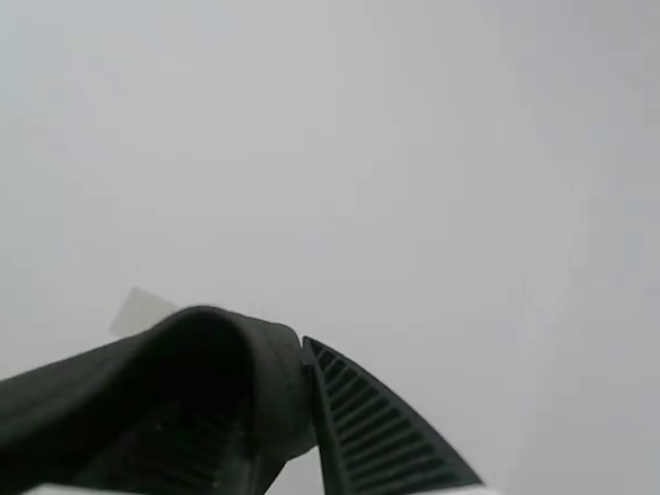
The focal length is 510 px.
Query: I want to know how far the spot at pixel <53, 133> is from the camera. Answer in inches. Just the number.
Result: 20.5
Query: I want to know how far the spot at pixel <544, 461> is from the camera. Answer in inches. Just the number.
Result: 25.0
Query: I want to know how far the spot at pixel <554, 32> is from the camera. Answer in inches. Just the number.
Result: 25.8
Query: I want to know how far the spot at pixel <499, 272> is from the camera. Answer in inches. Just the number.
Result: 25.2
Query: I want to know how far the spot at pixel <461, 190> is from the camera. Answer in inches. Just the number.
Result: 24.7
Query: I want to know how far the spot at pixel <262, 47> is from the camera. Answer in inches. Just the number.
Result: 22.9
